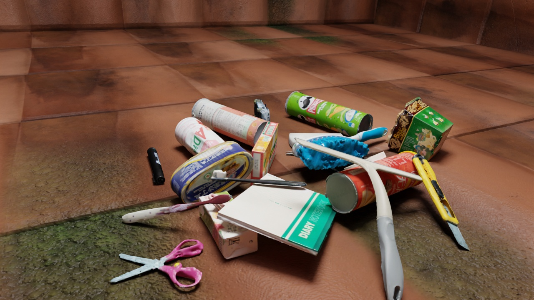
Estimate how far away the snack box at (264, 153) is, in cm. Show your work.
Edge pixels: (267, 121), (260, 178)
True size across the line of sight ≈ 11.7 cm
Apparent size = √((267 - 260)² + (178 - 121)²) = 57 px
Focal length ≈ 380 px
Distance = focal length × true size / apparent size = 380 × 11.7 / 57 = 78.0 cm
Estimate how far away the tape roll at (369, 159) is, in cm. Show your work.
Edge pixels: (344, 170), (385, 153)
True size across the line of sight ≈ 8.9 cm
Apparent size = √((385 - 344)² + (170 - 153)²) = 44 px
Distance = focal length × true size / apparent size = 380 × 8.9 / 44 = 76.9 cm
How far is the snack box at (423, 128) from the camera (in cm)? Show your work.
Edge pixels: (420, 97), (391, 149)
True size across the line of sight ≈ 13.9 cm
Apparent size = √((420 - 391)² + (149 - 97)²) = 60 px
Distance = focal length × true size / apparent size = 380 × 13.9 / 60 = 88.0 cm
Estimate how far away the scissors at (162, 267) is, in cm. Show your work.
Edge pixels: (113, 278), (198, 282)
True size across the line of sight ≈ 11.8 cm
Apparent size = √((198 - 113)² + (282 - 278)²) = 85 px
Distance = focal length × true size / apparent size = 380 × 11.8 / 85 = 52.8 cm
